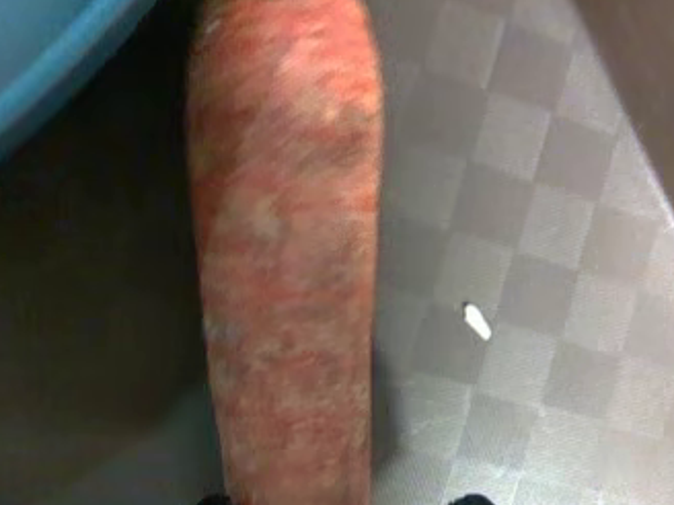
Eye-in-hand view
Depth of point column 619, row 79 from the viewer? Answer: 4.7 in
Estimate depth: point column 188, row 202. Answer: 4.3 in
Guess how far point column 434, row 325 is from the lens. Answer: 4.5 in
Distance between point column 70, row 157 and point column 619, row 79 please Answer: 3.7 in
